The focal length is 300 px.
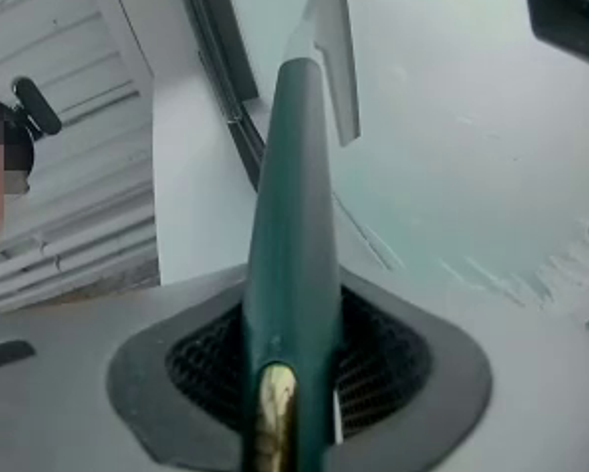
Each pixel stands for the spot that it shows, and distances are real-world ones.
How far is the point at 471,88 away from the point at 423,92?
39 millimetres

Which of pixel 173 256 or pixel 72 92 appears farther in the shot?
pixel 72 92

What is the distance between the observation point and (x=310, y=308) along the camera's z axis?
3.64 inches

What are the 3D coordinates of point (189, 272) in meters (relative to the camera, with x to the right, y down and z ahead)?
(-0.200, 0.076, 0.591)

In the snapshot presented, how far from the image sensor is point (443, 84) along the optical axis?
0.135 metres

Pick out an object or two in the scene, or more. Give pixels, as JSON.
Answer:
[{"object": "squeegee", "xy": [284, 197]}]

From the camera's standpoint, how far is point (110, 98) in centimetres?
145.1

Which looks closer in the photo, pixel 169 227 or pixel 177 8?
pixel 169 227

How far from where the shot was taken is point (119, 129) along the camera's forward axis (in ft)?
5.332

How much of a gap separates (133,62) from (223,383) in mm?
1605

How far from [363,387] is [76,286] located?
8.107 feet

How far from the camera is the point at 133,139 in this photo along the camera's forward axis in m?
1.708

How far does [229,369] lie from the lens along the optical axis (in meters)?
0.096

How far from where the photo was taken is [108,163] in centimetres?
176.7

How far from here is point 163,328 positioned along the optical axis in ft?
0.257

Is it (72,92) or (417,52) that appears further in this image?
(72,92)

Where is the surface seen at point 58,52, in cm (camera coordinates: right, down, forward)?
(-128.0, -83.5, 114.4)

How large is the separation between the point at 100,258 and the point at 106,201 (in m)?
0.408
